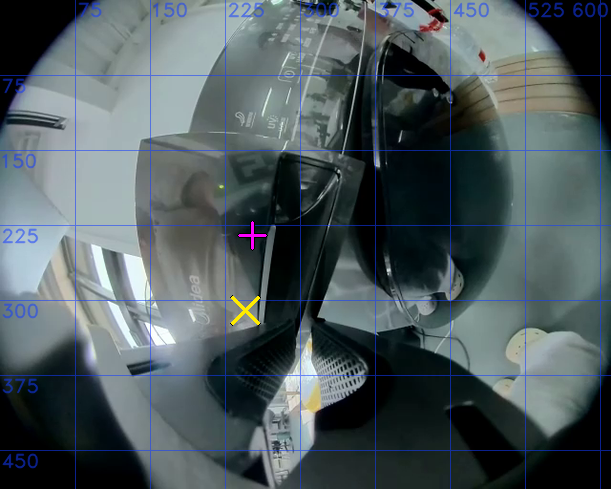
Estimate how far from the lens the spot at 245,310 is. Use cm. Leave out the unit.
11.4
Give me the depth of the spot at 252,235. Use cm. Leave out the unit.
10.1
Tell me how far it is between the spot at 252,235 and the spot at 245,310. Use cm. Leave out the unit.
6.6
